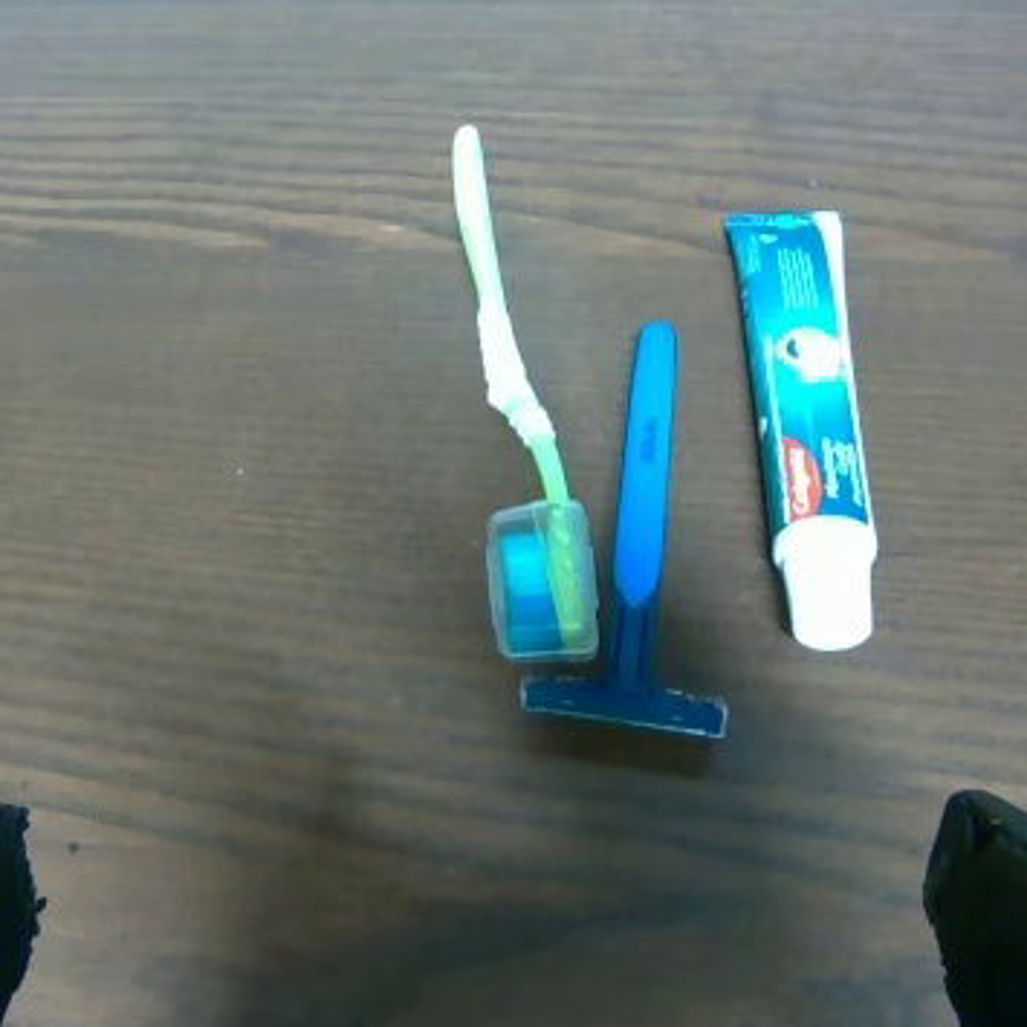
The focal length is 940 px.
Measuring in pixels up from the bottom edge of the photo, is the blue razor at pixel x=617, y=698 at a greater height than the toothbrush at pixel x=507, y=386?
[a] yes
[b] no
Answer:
b
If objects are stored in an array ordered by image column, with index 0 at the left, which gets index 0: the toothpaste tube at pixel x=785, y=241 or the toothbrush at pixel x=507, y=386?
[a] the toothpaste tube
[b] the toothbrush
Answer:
b
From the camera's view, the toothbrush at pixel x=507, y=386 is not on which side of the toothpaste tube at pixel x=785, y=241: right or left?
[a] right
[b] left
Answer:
a
